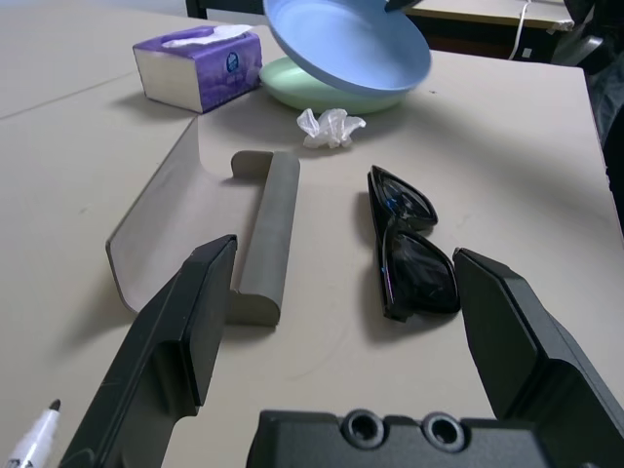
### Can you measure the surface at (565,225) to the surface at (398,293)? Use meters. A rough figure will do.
0.17 m.

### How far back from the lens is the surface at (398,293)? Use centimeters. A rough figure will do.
22 cm.

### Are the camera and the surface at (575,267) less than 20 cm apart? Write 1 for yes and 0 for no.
0

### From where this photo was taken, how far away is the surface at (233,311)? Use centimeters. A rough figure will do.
21 cm.

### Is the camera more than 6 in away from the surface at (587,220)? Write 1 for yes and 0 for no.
1

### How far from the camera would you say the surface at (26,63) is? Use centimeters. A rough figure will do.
53 cm.

